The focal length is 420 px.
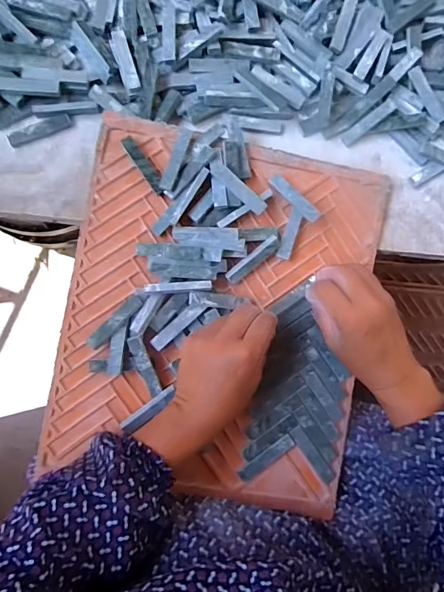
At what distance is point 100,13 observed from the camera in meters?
0.438

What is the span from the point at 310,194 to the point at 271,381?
197 millimetres

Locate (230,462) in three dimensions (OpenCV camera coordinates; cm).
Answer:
(0.8, 16.7, 42.4)

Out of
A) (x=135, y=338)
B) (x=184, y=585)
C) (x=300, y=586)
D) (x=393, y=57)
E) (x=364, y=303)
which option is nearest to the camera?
(x=184, y=585)

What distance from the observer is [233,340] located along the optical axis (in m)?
0.358

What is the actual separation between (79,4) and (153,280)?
11.61 inches

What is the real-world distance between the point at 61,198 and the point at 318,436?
35.5cm

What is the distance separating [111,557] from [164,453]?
0.271 feet

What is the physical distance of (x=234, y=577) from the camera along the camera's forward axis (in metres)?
0.289

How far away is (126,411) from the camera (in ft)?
1.364

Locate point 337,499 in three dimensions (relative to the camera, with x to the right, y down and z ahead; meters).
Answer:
(0.119, 0.209, 0.432)

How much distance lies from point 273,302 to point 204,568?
24.1cm

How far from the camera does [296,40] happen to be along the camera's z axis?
0.445 meters

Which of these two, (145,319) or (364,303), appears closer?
(364,303)

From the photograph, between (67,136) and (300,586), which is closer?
(300,586)

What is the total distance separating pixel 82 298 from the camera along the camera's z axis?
1.357 ft

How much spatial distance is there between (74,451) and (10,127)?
325mm

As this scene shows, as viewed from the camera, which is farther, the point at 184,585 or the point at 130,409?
the point at 130,409

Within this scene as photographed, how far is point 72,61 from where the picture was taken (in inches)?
17.04

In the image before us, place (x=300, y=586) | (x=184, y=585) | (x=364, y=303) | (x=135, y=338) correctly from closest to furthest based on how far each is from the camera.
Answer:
(x=184, y=585) → (x=300, y=586) → (x=364, y=303) → (x=135, y=338)

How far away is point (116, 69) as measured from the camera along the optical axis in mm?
426

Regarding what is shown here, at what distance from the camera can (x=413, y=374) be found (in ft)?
1.206

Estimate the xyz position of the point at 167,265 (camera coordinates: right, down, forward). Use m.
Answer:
(-0.053, -0.029, 0.408)
